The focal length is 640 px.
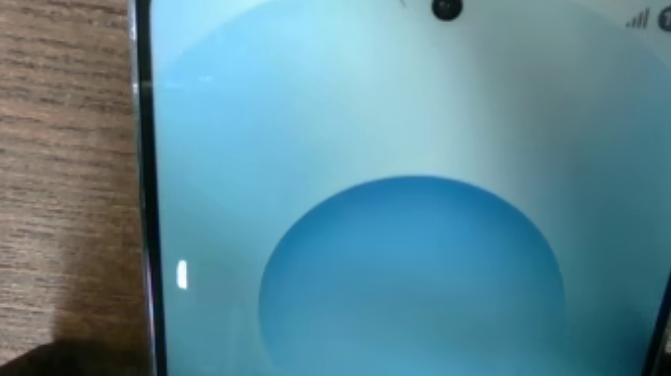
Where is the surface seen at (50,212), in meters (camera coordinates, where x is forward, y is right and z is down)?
(0.091, -0.040, 0.003)

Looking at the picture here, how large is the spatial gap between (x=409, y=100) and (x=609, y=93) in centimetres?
2.4

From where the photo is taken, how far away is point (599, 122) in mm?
75

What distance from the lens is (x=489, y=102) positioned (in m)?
0.074

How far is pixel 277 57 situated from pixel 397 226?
26 mm

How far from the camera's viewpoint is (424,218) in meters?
0.080

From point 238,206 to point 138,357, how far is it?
0.118 feet

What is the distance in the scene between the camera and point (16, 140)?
0.087 metres

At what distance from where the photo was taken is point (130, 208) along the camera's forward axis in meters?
0.090

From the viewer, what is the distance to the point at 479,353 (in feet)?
0.288

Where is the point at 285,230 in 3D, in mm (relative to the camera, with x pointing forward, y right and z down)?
(81, -6, 5)

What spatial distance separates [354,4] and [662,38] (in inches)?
1.42

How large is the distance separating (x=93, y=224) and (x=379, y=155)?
0.141ft

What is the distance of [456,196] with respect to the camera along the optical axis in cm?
7.9

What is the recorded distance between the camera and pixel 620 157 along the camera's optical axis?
77 millimetres

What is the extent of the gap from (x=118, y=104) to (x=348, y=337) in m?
0.043

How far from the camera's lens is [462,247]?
0.267ft

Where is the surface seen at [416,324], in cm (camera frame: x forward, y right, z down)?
(8.6, 1.1, 1.8)
